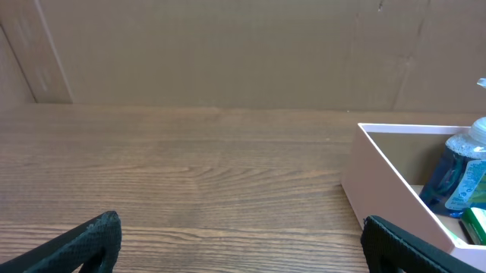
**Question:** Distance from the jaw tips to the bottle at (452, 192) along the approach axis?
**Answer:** 0.167 meters

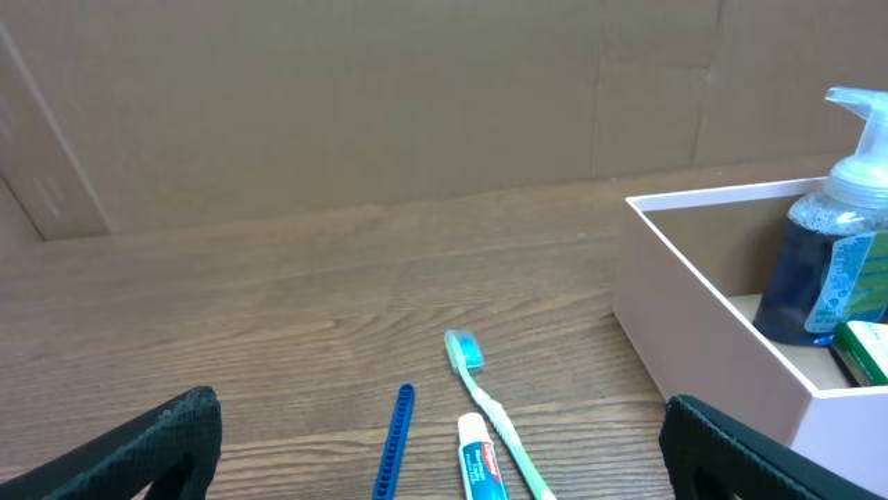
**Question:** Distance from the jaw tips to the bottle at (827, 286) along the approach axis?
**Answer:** 0.182 meters

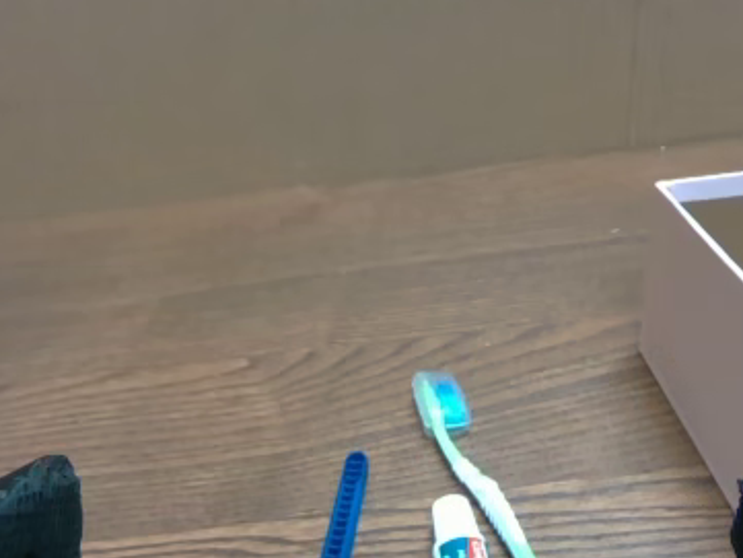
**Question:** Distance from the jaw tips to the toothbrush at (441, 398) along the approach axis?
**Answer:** 0.199 meters

